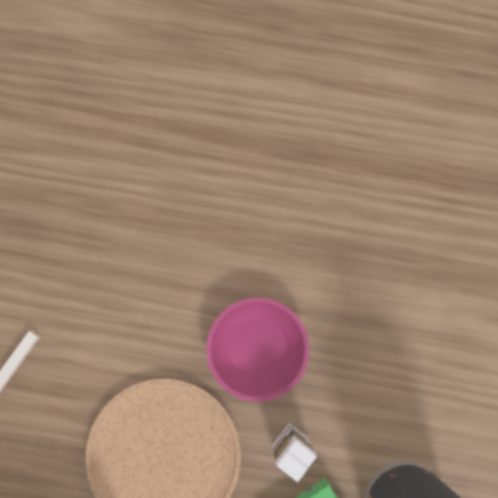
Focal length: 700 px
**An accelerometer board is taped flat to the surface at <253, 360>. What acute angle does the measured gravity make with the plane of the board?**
90°

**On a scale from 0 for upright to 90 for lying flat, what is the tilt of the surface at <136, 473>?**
90°

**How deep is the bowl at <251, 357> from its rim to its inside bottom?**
25mm

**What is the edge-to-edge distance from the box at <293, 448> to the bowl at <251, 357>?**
27mm

